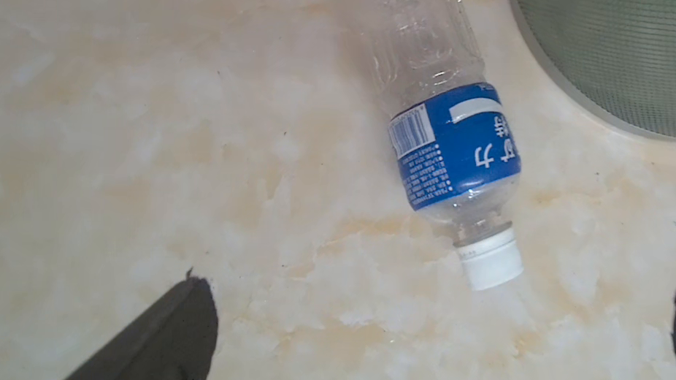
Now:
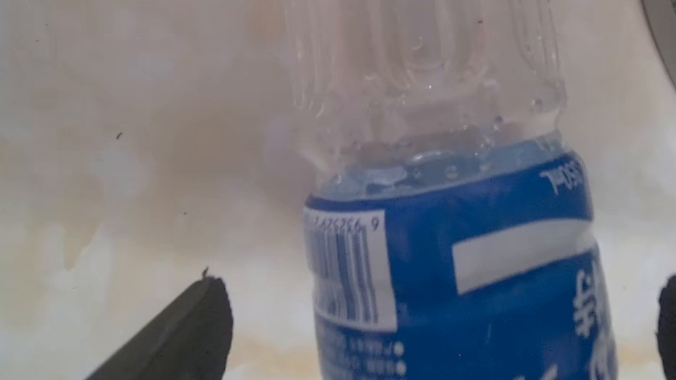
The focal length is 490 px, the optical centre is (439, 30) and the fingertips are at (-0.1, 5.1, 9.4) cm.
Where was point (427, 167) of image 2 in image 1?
[435, 89]
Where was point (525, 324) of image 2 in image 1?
[477, 128]
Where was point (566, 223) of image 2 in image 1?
[487, 100]
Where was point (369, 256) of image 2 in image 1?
[421, 120]
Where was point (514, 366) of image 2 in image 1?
[477, 143]
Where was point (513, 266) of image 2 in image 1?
[471, 112]
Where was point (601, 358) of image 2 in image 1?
[509, 147]
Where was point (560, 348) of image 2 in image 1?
[491, 137]
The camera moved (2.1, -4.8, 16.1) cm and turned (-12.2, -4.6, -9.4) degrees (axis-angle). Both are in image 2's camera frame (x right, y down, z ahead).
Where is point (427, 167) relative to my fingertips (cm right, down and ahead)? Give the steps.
In image 1: (435, 89)
Lens distortion: small
Corrected for the turn = (435, 89) rotated by (12.2, 4.6, 9.4) degrees = (473, -14)
Disparity in y = -14 - 167 = -181 px
Pixels from centre = -14 - 30 = -44 px
Depth = (focal length · move down - pixels from centre · move ahead) / disparity = (490 · (-4.8) - (-44) · 16.1) / (-181) = (-2352 - (-708.4)) / (-181) = -1643.6 / (-181) = 9.1 cm
Right of the camera = (x - centre x) · depth / focal length = (427 - 439) · 9.1 / 490 = -0.2 cm
Down from the camera = (y - centre y) · depth / focal length = (167 - 30) · 9.1 / 490 = 2.5 cm
From the fingertips = (right, down, depth) - fingertips = (-0.2, 2.5, 9.1) - (-0.1, 5.1, 9.4) = (-0.1, -2.6, -0.3) cm
Between the fingers? no
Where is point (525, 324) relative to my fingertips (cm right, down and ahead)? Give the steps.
In image 1: (477, 128)
Lens distortion: small
Corrected for the turn = (477, 128) rotated by (12.2, 4.6, 9.4) degrees = (508, 31)
Disparity in y = 31 - 324 = -293 px
Pixels from centre = 31 - 30 = 1 px
Depth = (focal length · move down - pixels from centre · move ahead) / disparity = (490 · (-4.8) - 1 · 16.1) / (-293) = (-2352 - 16.1) / (-293) = -2368.1 / (-293) = 8.1 cm
Right of the camera ≈ 1.4 cm
Down from the camera ≈ 4.5 cm
From the fingertips = (right, down, depth) - fingertips = (1.4, 4.5, 8.1) - (-0.1, 5.1, 9.4) = (1.5, -0.6, -1.3) cm
Between the fingers? maybe
